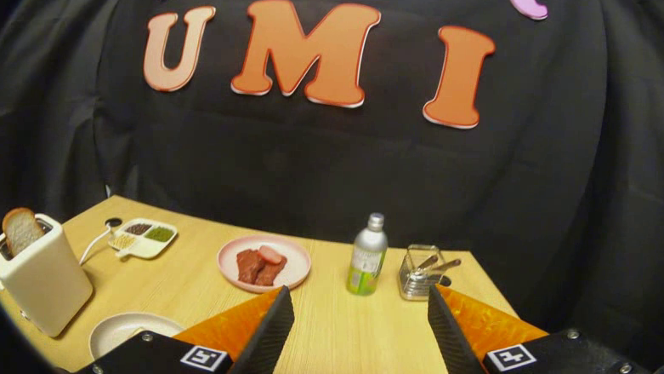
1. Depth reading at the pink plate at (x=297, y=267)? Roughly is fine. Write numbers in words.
Fifty-seven centimetres.
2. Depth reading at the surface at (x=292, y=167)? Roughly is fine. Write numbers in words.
Seventy-nine centimetres.
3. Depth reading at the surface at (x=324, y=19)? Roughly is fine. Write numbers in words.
Sixty-two centimetres.
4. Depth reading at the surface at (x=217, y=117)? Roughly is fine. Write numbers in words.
Seventy-six centimetres.
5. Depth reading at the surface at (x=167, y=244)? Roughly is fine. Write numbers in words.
Fifty-six centimetres.
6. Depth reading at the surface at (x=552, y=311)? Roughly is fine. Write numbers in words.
Seventy-one centimetres.
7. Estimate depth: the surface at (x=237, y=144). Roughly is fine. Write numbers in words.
Seventy-nine centimetres.
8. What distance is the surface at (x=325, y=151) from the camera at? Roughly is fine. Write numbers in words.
Seventy-six centimetres.
